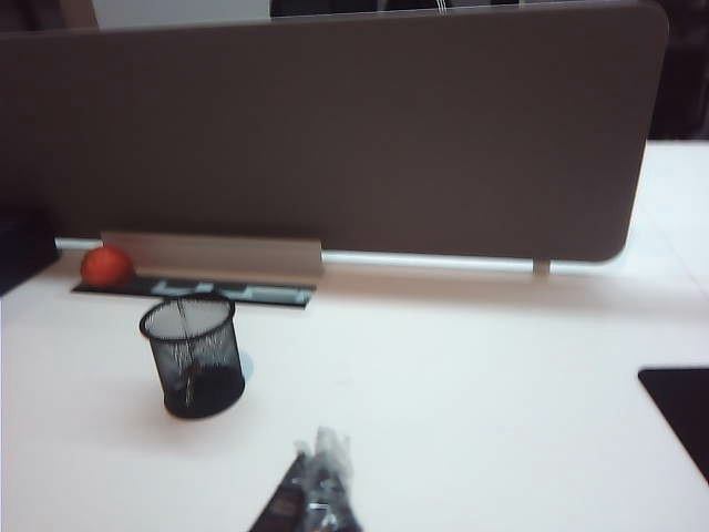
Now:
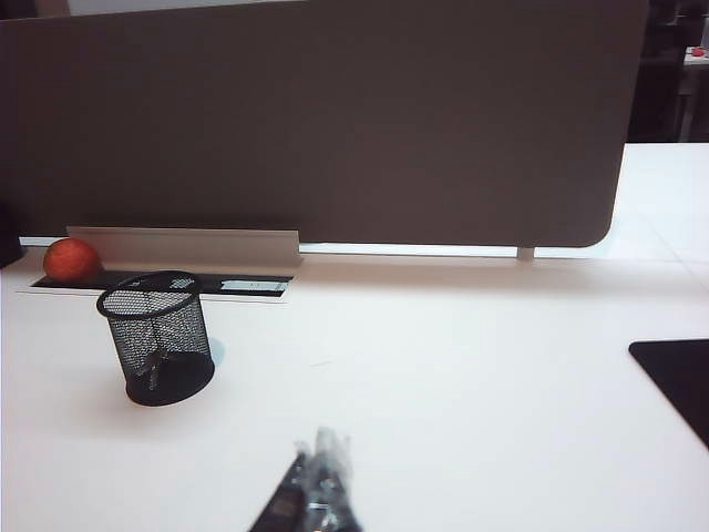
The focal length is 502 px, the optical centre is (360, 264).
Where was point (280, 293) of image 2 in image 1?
[304, 304]
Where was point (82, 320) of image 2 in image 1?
[118, 328]
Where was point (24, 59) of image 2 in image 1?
[60, 73]
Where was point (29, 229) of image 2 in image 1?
[63, 231]
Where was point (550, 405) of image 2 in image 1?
[559, 430]
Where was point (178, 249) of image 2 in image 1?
[207, 257]
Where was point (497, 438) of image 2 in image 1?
[509, 463]
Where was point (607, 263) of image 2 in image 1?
[622, 280]
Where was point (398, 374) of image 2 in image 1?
[416, 393]
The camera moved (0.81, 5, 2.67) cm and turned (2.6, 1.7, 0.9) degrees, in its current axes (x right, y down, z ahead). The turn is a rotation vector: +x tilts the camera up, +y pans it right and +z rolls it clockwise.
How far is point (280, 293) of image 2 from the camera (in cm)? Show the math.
Same point in image 1: (304, 304)
Lens distortion: small
With the camera's turn undone = (304, 304) rotated by (-2.6, -1.7, -0.9) degrees = (289, 328)
Parallax in y = 328 - 293 = 35 px
Pixels from centre = 328 - 264 = 64 px
Depth = (focal length · move down - pixels from centre · move ahead) / parallax = (502 · 5 - 64 · 2.67) / 35 = (2510 - 170.88) / 35 = 2339.12 / 35 = 66.8 cm
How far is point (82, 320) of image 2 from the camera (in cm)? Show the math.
Same point in image 1: (118, 328)
Lens distortion: small
With the camera's turn undone = (118, 328) rotated by (-2.6, -1.7, -0.9) degrees = (99, 356)
Parallax in y = 356 - 320 = 36 px
Pixels from centre = 356 - 264 = 92 px
Depth = (focal length · move down - pixels from centre · move ahead) / parallax = (502 · 5 - 92 · 2.67) / 36 = (2510 - 245.64) / 36 = 2264.36 / 36 = 62.9 cm
